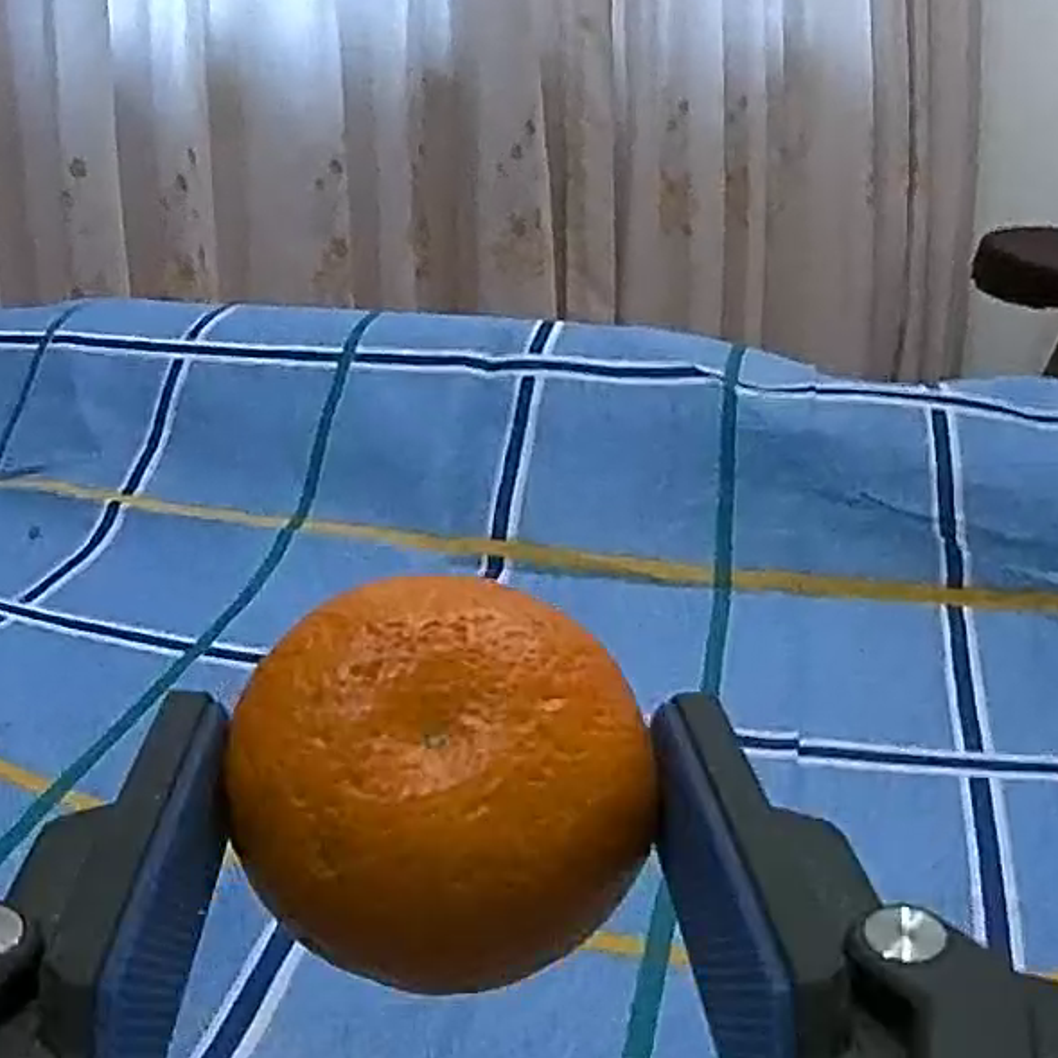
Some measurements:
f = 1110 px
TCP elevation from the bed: 10 cm
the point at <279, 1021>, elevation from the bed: 0 cm
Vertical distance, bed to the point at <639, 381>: 5 cm
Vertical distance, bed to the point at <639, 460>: 3 cm
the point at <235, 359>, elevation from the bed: 5 cm
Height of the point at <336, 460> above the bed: 2 cm
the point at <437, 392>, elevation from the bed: 4 cm
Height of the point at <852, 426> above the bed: 5 cm
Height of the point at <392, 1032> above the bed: 0 cm
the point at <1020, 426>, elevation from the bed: 5 cm
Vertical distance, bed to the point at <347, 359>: 5 cm
